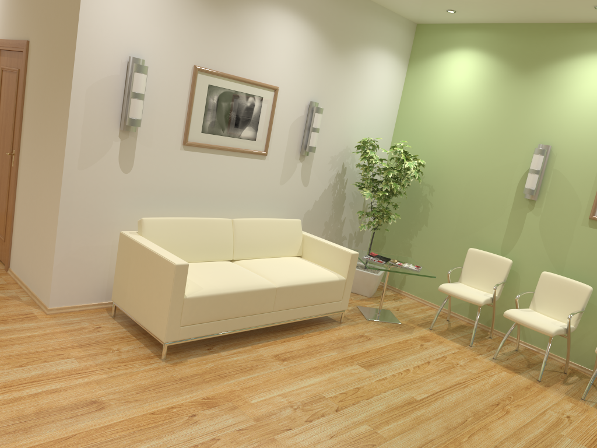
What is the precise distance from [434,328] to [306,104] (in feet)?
9.09

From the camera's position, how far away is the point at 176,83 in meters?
4.42

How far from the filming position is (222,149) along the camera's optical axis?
4.90 meters

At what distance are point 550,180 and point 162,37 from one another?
403cm

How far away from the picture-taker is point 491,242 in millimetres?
5796

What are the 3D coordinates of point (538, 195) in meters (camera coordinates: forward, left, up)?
(5.44, -2.53, 0.30)

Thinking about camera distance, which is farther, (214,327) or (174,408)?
(214,327)

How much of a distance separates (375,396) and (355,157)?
326 cm

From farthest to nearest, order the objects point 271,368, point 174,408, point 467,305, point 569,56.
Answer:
point 467,305
point 569,56
point 271,368
point 174,408

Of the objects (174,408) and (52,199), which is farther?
(52,199)

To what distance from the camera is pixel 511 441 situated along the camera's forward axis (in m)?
3.57

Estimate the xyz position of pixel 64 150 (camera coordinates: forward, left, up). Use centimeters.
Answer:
(394, 178, 56)

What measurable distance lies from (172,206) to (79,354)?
5.17ft

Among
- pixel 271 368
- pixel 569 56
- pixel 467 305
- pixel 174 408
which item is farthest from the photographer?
pixel 467 305

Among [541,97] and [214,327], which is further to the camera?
[541,97]

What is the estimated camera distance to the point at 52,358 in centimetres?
351

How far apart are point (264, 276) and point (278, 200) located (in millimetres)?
1282

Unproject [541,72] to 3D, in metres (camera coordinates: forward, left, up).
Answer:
(5.42, -2.55, 1.59)

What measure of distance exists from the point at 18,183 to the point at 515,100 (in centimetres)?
507

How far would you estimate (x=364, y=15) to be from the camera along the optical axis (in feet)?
19.0

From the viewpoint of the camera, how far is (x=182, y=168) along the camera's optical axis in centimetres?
468

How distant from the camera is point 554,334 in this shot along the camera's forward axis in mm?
4584

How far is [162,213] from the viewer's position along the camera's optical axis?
4.66m
